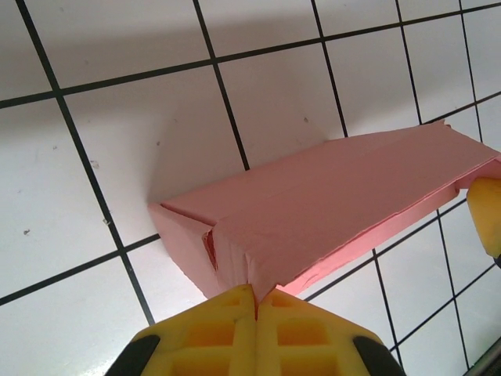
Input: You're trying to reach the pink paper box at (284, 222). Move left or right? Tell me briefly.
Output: Right for the pink paper box at (284, 222).
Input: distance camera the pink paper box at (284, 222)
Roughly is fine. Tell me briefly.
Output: Depth: 11 centimeters.
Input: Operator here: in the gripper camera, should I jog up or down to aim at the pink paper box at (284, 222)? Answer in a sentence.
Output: Shift up, then it points at the pink paper box at (284, 222).
